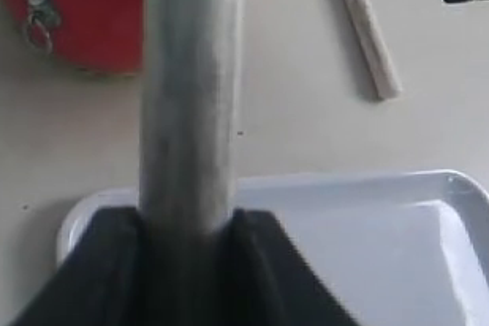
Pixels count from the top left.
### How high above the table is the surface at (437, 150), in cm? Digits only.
0.0

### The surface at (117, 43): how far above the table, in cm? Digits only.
5.2

